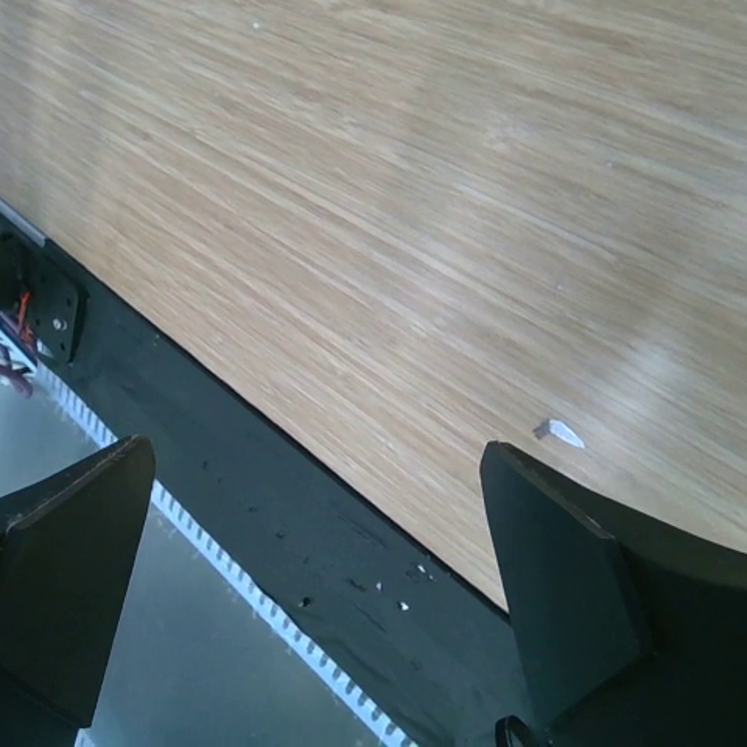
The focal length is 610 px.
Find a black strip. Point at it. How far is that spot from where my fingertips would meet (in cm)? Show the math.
Where the fingertips would meet: at (312, 446), depth ≈ 14.9 cm
Black strip: at (438, 662), depth ≈ 31.7 cm
Ahead = object depth - fingertip depth = 31.7 - 14.9 = 16.8 cm
Right of the fingertips ≈ 6.2 cm
Down from the fingertips ≈ 13.3 cm
Total distance = √(ahead² + right² + down²) = √(16.8² + 6.2² + 13.3²) = 22.3 cm
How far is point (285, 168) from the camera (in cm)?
32.1
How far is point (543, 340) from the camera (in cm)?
25.3
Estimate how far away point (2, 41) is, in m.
0.474
